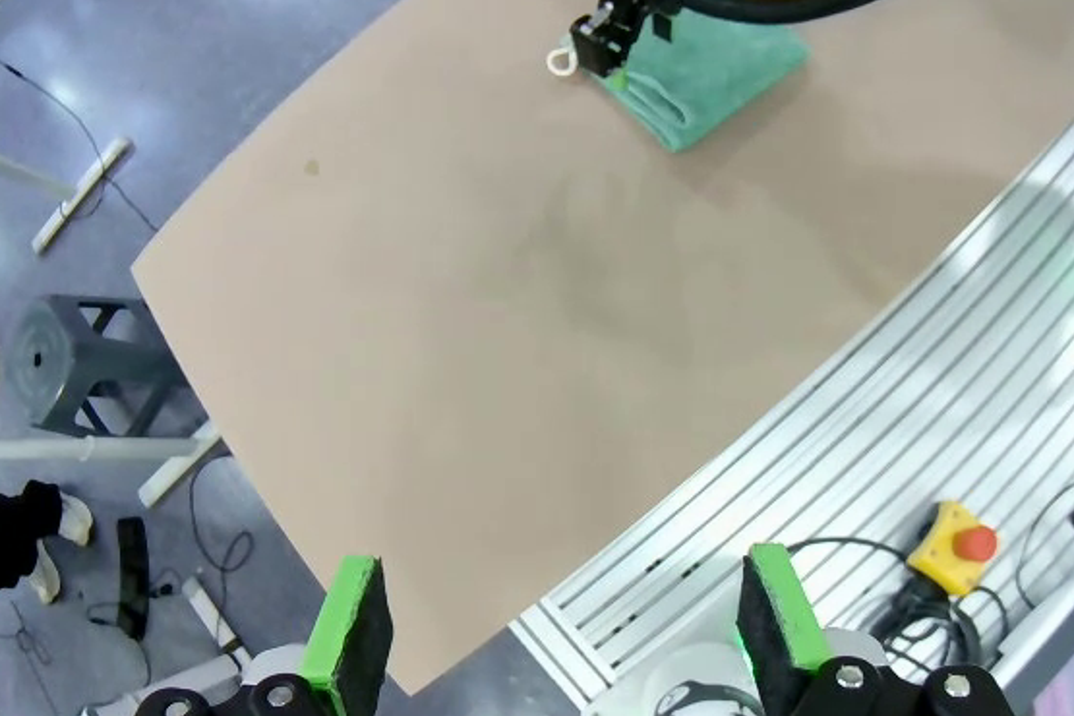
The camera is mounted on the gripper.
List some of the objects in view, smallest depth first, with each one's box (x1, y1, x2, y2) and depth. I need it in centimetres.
1. yellow emergency stop box: [908, 501, 997, 596], 62.3 cm
2. green folded towel: [602, 10, 809, 151], 64.5 cm
3. gray plastic stool: [6, 296, 188, 437], 131.1 cm

